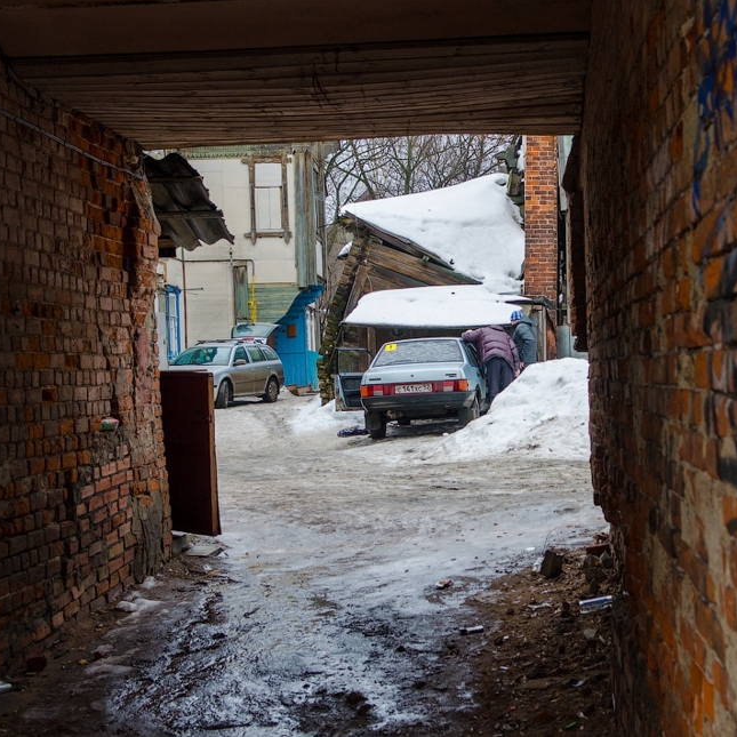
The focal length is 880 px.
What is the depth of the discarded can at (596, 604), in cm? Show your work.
Opposite edges: (579, 607), (613, 601)
Real span ≈ 18.0 cm
Apparent span = √((613 - 579)² + (607 - 601)²) = 35 px
Depth = focal length · real span / apparent span = 880 · 18.0 / 35 = 452.6 cm
